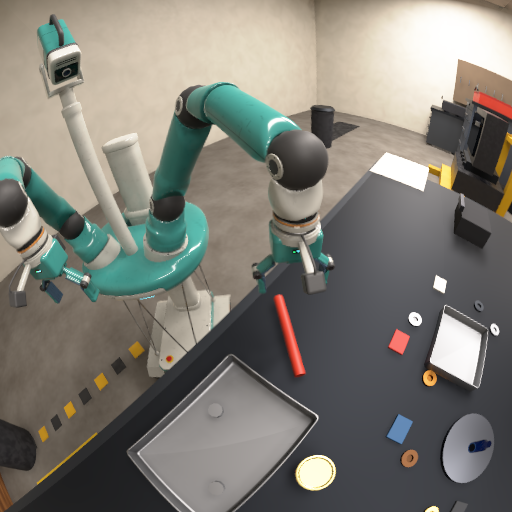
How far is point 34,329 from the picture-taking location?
1.502 m

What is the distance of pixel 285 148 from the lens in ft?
0.751

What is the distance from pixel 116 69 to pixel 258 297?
3.604 m

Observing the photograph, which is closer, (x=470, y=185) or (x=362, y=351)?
(x=362, y=351)

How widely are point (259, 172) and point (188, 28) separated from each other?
9.293ft

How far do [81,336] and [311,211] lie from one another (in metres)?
2.007

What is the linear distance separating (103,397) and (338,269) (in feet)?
5.246

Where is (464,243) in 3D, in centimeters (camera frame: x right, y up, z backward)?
(86.4, 5.2, -72.9)

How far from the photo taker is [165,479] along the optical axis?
0.321 meters

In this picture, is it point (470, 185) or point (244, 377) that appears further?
point (470, 185)

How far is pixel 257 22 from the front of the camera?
128.30 inches

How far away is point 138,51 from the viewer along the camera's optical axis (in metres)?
2.229

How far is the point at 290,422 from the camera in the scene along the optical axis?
1.355ft

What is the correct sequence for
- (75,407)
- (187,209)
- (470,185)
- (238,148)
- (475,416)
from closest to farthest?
(475,416)
(187,209)
(75,407)
(470,185)
(238,148)

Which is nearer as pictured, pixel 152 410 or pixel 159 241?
pixel 152 410

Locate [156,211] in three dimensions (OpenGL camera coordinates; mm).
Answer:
(-281, 126, -631)

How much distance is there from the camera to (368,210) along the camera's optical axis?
2.972 feet

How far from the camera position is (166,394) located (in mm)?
471

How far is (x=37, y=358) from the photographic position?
4.271 feet

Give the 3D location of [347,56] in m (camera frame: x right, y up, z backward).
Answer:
(2.476, 5.398, -4.570)

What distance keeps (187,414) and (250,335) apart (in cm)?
24.8

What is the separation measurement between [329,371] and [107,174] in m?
3.659

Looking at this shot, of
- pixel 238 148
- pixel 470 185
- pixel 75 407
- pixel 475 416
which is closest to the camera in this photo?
pixel 475 416
